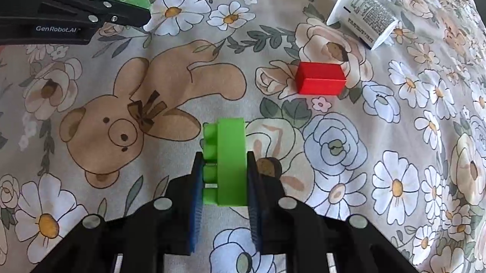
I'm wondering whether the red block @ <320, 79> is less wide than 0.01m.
No
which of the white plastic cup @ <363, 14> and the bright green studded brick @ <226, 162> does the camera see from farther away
The white plastic cup is further away.
